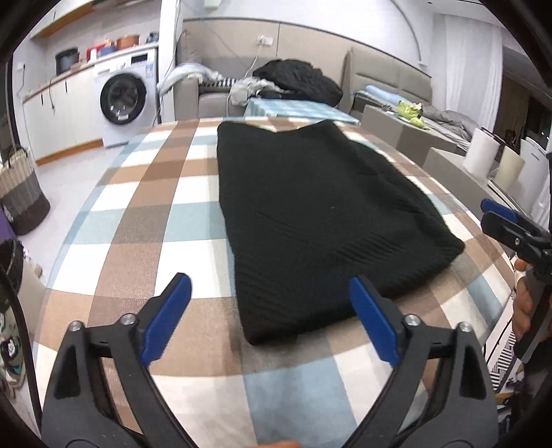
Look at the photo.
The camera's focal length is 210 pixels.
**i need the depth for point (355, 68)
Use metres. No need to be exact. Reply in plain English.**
Point (355, 68) appears at a camera distance of 2.49 m.

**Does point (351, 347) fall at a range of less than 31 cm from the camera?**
Yes.

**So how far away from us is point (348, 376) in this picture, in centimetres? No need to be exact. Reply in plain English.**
From the viewpoint of this photo, point (348, 376) is 12 cm away.

